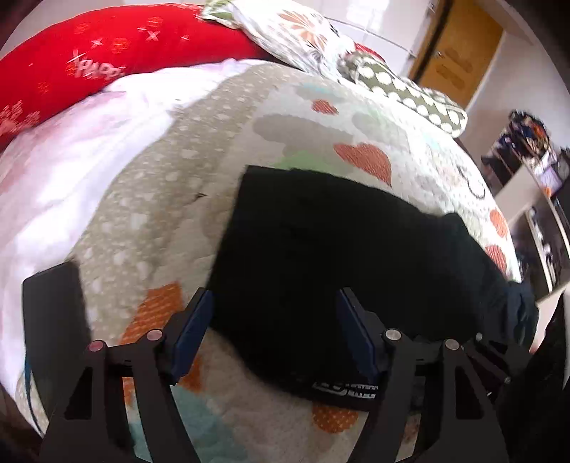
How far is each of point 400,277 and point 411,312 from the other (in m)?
0.032

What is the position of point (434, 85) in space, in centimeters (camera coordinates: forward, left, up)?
(160.9, -188.4, 173.4)

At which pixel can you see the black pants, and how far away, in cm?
(342,271), 14.7 cm

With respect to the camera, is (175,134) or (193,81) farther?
(193,81)

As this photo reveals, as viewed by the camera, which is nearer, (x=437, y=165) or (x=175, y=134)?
(x=175, y=134)

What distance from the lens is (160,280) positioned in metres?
0.144

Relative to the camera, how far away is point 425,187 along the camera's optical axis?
0.893 feet

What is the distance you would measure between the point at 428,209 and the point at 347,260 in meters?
0.187

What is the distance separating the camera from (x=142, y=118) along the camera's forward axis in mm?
246

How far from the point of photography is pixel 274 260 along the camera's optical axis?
0.449ft

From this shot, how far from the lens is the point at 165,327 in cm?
7.8

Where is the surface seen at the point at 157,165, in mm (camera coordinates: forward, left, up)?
(200, 123, 71)

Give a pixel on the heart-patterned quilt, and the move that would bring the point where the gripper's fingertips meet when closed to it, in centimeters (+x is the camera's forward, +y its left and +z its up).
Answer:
(185, 200), offset (5.3, 7.9, 6.4)

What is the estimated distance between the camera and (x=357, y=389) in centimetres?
10.9

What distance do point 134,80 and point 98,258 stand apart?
0.423 m

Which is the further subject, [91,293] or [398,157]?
[398,157]

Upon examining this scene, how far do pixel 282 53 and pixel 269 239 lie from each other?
521 mm

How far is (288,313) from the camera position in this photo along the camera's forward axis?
0.125 m

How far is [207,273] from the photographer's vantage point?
0.154m
